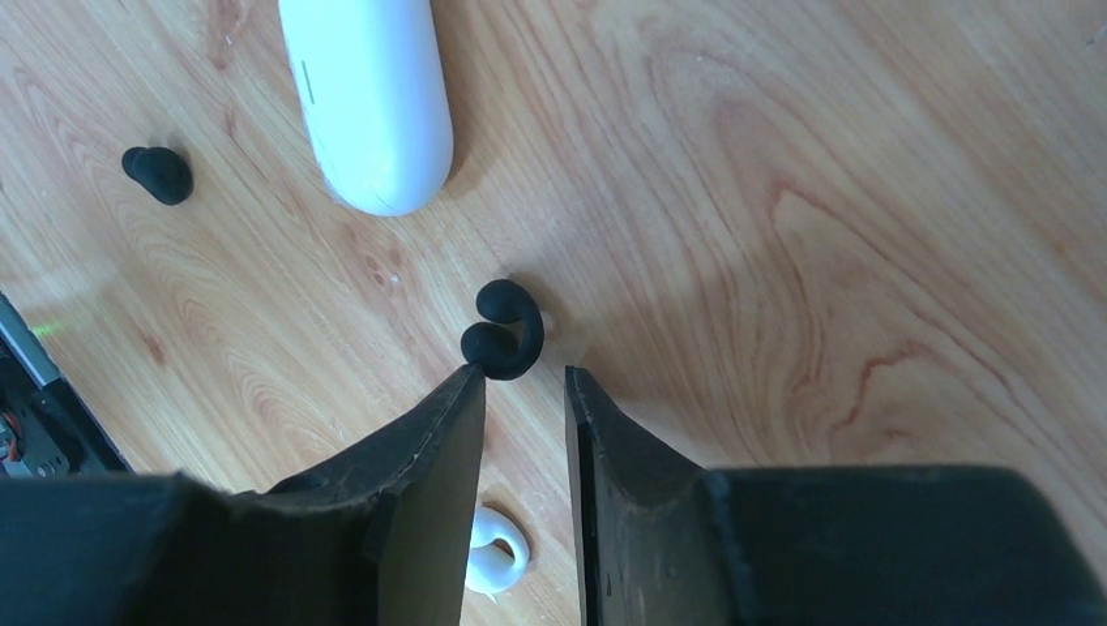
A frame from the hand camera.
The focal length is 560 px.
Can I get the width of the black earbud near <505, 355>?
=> It measures about 0.7 inches.
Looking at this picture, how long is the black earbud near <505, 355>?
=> 1.0 inches, roughly.
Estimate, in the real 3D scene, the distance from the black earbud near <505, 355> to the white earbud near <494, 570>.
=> 3.2 inches
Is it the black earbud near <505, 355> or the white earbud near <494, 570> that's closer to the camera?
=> The black earbud, I think.
